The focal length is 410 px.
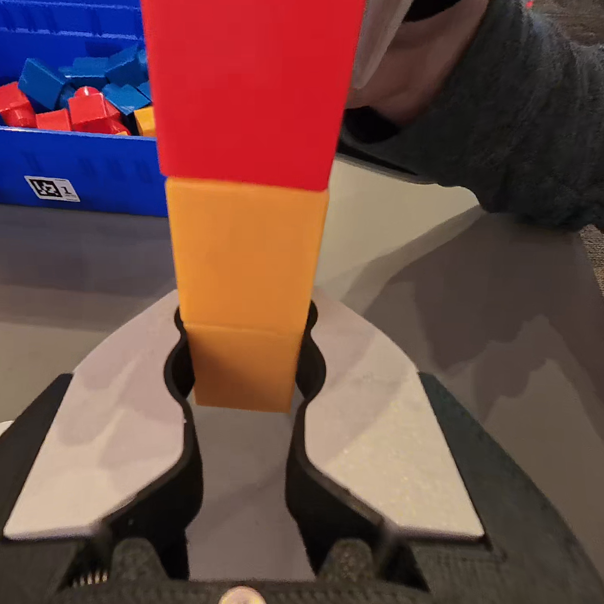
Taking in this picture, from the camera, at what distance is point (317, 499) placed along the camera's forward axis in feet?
0.223

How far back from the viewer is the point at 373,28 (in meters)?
0.094

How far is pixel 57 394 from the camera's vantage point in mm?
78

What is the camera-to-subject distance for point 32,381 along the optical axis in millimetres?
296

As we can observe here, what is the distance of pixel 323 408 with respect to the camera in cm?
8.3

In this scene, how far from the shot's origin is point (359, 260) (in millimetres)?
393

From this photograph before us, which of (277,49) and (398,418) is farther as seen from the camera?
(398,418)

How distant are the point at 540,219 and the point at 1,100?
1.790 ft

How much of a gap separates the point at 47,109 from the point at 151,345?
447mm

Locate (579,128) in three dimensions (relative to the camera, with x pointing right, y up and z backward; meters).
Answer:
(0.186, 0.117, -0.326)

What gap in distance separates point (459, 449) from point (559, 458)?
1.021 feet

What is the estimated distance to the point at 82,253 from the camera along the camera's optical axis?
359 mm

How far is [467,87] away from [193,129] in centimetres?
22.5

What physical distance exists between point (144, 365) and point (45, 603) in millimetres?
50

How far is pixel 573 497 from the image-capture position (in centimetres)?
31.6

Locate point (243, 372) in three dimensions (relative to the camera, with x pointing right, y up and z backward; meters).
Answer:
(-0.018, -0.021, -0.114)

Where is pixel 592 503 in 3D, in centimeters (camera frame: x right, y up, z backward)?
(20.2, -14.7, -31.6)

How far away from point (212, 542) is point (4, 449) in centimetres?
24.4

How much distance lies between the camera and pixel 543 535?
0.065m
